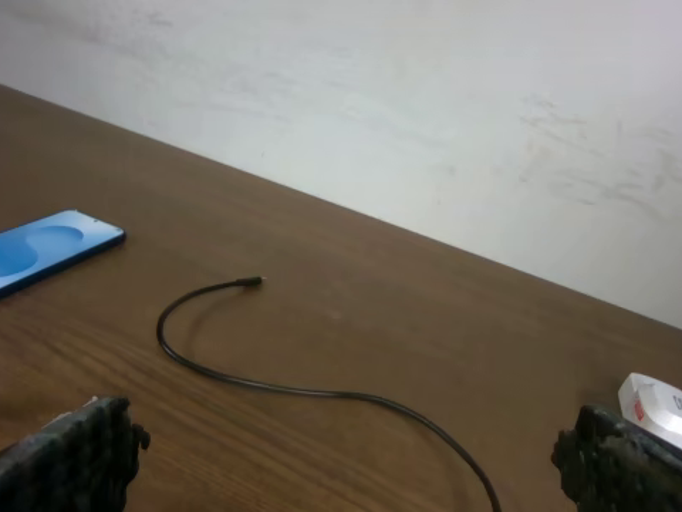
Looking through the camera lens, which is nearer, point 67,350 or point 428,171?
point 67,350

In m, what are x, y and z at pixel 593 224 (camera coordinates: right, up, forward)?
(0.308, 0.039, 0.551)

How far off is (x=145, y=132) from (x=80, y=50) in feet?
0.521

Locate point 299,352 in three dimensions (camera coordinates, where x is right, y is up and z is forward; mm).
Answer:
(-34, -78, 378)

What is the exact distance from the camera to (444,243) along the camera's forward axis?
631 millimetres

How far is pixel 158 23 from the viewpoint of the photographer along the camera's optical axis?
660 mm

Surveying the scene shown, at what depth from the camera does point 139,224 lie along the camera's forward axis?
50.1cm

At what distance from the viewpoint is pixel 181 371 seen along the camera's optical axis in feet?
1.092

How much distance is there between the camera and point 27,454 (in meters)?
0.069

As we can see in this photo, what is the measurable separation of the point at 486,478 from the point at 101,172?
55.5cm

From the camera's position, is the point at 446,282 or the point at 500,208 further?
the point at 500,208

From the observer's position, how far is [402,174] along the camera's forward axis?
0.615 m

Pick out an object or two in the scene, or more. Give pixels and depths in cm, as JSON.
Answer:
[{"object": "phone", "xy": [19, 259], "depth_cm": 39.1}]

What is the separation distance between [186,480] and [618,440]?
0.250m

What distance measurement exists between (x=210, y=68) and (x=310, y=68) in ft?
0.508

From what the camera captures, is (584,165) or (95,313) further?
(584,165)

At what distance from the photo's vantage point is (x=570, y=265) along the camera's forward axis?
0.580m

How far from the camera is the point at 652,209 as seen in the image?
521mm
